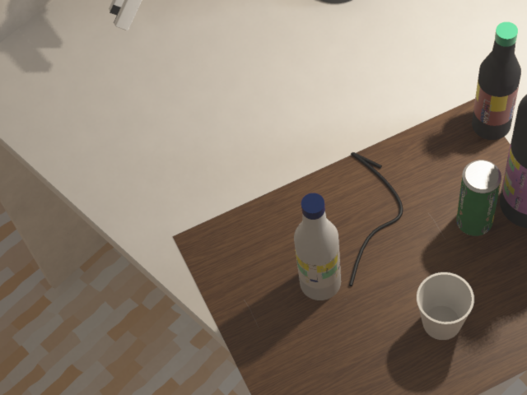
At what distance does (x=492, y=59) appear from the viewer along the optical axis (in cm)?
155.4

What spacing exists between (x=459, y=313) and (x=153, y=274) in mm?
448

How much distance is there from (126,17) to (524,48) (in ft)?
2.09

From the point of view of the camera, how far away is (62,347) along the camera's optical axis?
2.43 metres

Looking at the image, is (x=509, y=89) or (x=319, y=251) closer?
(x=319, y=251)

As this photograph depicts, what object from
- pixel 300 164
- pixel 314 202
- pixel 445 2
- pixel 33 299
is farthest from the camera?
pixel 33 299

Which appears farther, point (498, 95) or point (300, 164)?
point (300, 164)

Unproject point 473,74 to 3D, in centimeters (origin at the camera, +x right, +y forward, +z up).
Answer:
(33.5, 175.8, 19.7)

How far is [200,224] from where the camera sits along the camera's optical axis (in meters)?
1.66

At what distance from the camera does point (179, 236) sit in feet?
5.43

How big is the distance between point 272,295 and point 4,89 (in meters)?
0.59

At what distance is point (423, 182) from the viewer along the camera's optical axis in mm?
1666

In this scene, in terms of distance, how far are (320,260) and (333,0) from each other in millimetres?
557

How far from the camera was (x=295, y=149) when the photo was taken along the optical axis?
1.72m

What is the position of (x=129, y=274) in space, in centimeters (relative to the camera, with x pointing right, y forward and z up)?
(-30.5, 250.6, -17.5)

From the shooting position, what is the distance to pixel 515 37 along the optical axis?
1.51 meters

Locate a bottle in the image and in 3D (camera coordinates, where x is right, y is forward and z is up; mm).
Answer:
(317, 250), at (71, 1457, -70)

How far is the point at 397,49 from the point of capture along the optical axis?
5.891 feet
